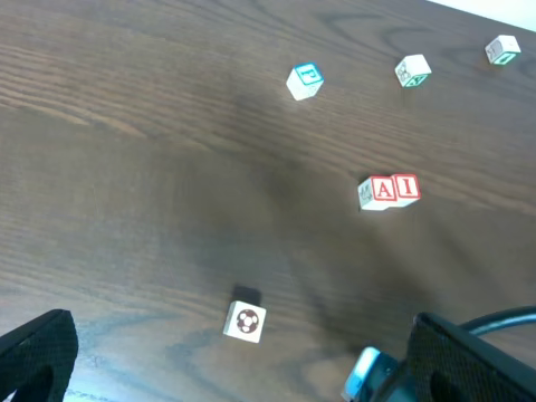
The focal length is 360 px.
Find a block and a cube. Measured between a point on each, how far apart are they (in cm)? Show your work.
Block: pixel (305, 82), depth ≈ 43.6 cm
Cube: pixel (413, 72), depth ≈ 47.9 cm
Difference in the image plane ≈ 15.5 cm
Depth difference = 47.9 - 43.6 = 4.3 cm
Straight-line distance = sqrt(difference in the image plane^2 + depth difference^2) = sqrt(15.5^2 + 4.3^2) = 16.1 cm
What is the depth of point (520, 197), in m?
0.479
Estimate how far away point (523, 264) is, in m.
0.445
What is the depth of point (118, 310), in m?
0.340
